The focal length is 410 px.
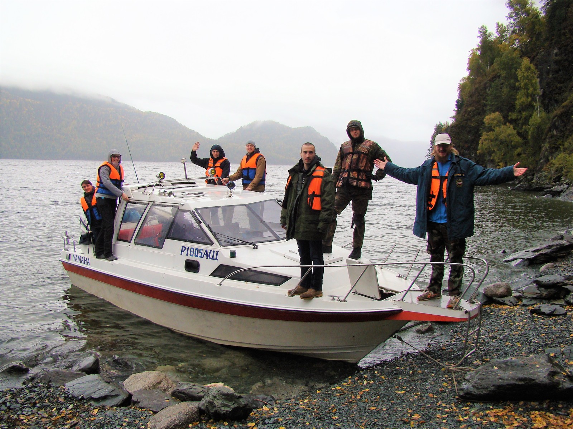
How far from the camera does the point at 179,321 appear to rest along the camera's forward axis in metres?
6.49

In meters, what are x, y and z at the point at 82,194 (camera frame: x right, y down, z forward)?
(-16.46, -1.60, 32.97)

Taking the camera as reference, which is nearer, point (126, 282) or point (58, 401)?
point (58, 401)

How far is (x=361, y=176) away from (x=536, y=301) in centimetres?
400

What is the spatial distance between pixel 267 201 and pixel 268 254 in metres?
1.42

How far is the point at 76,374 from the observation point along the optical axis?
5.34m

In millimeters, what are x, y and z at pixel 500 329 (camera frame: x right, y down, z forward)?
(3130, 1681, 5965)

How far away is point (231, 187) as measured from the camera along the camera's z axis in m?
7.09

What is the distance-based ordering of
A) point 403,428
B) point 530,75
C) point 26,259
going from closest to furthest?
point 403,428, point 26,259, point 530,75

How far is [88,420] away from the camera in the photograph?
13.6ft

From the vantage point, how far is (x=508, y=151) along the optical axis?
48938mm

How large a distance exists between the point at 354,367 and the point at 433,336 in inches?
70.7

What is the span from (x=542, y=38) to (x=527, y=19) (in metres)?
6.20

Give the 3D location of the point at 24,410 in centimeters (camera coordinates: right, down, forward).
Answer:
(-282, 212, 440)

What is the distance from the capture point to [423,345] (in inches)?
255

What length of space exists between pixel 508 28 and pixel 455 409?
83.5 metres

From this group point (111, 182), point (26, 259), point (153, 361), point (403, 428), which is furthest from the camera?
point (26, 259)

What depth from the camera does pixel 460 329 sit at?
6684 millimetres

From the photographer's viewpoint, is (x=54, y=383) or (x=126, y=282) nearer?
(x=54, y=383)

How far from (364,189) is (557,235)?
36.0 feet

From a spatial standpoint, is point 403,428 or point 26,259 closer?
point 403,428

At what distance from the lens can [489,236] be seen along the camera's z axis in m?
16.3

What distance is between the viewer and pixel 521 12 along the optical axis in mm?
66750
